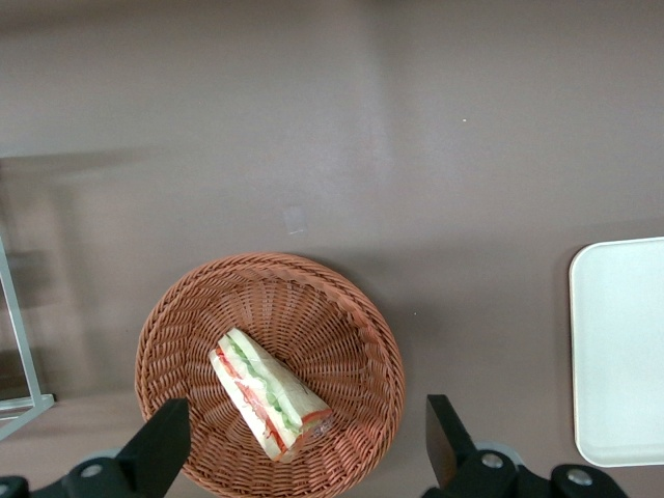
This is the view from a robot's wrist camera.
**How far is the point at <497, 91> from me, looking through this camera (cm)?**
42.2 cm

**How far does the round reddish-brown wicker basket at pixel <342, 312> sit from the sandwich at pixel <268, 392> (cm)?**
11.6 cm

**How far back from the lens is the point at <442, 387> (cm)?**
47.3 cm

**how far away is the sandwich at pixel <268, 392> from the camera in this shot
In cm, please.**
39.8 cm

**In three-dimensional space, how far apart are the cream tray at pixel <623, 354> and the point at <59, 435> (cm)?**
69.7 cm

